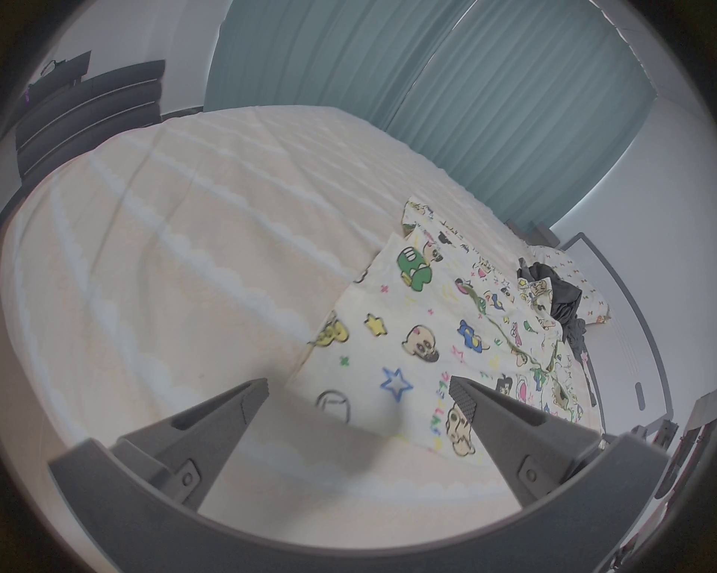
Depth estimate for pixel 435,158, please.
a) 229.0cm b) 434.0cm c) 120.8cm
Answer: c
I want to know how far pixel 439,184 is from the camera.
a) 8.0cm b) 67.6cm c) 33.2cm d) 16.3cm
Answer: b
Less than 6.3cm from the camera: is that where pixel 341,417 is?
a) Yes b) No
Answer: b
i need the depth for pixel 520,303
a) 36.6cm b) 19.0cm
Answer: a
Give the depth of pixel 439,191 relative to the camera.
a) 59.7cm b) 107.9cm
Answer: a
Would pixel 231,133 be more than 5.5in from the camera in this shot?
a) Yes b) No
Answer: a
